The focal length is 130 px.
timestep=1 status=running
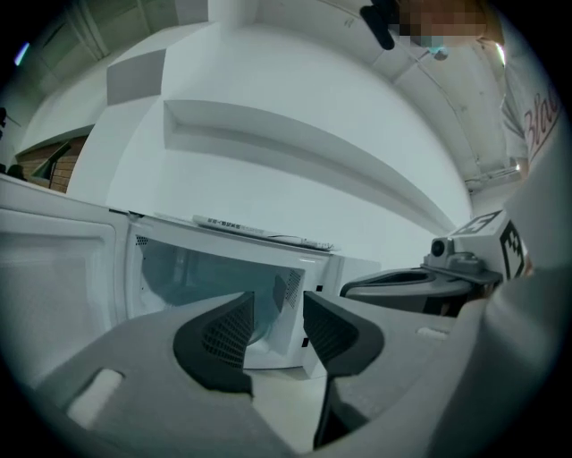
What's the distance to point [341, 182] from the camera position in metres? 0.665
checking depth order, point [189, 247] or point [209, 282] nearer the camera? point [189, 247]
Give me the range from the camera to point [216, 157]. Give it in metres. 0.526
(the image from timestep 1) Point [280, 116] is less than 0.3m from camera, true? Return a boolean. False
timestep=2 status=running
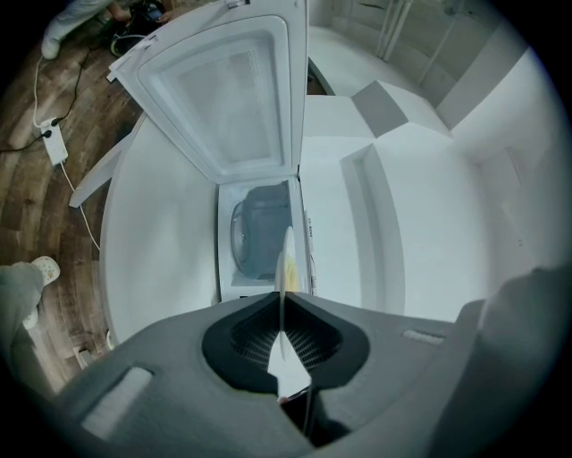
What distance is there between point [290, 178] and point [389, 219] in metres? 0.571
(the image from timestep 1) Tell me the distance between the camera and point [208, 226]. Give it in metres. 0.195
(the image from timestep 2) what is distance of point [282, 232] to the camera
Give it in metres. 0.613
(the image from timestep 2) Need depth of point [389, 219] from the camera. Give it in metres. 0.589
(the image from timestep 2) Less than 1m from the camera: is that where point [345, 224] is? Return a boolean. True
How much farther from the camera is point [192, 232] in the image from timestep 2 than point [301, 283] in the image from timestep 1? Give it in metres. 0.063
